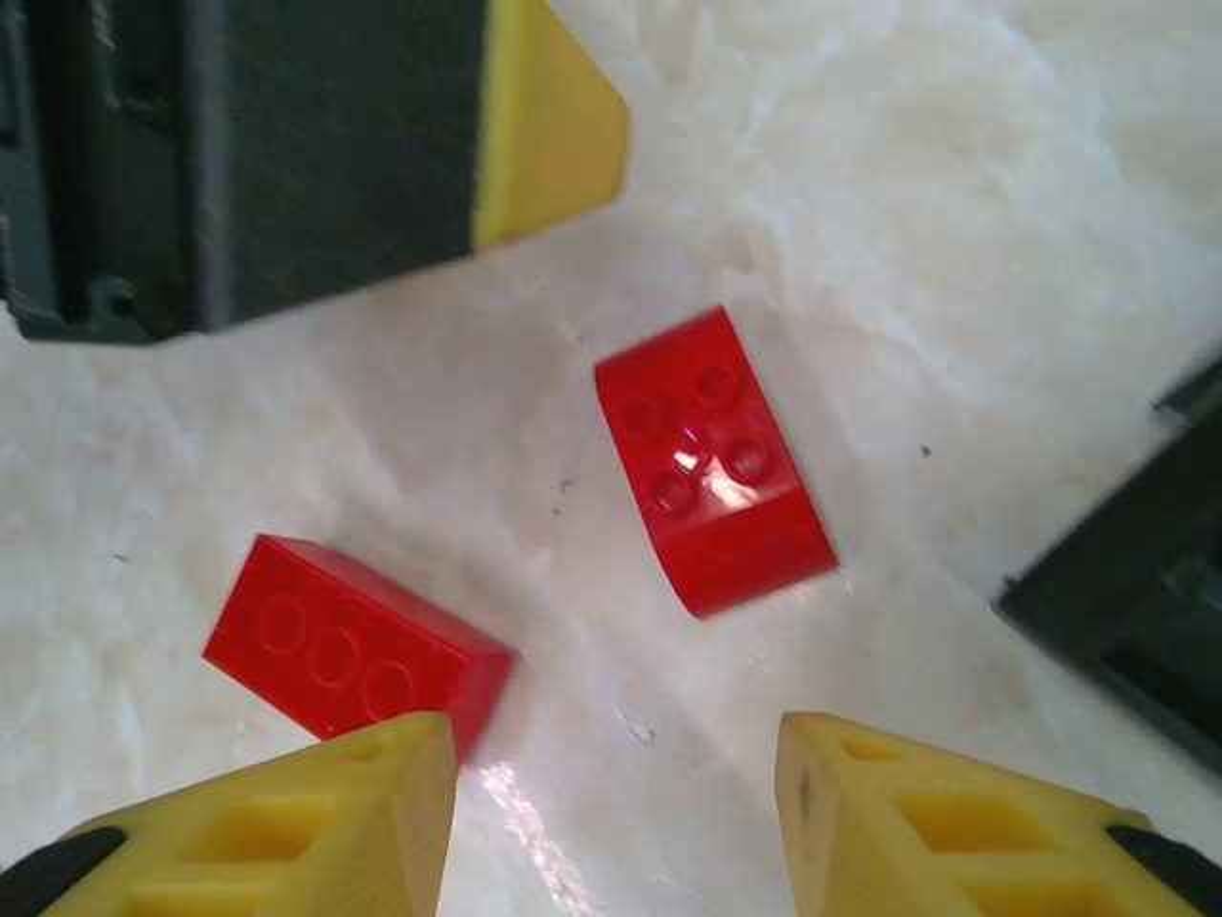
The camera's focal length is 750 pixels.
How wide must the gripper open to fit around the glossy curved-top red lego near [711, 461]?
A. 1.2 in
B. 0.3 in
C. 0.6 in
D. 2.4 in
A
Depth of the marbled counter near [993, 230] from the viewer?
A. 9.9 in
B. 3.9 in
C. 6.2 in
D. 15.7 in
C
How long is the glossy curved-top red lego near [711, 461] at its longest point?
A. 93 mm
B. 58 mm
B
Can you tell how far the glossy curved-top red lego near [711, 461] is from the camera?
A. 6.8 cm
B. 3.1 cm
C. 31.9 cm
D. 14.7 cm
D
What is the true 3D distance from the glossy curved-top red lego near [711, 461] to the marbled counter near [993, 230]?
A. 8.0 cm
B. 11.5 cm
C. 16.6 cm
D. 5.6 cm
A
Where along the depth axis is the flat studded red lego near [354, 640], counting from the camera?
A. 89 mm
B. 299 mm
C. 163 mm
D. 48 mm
C
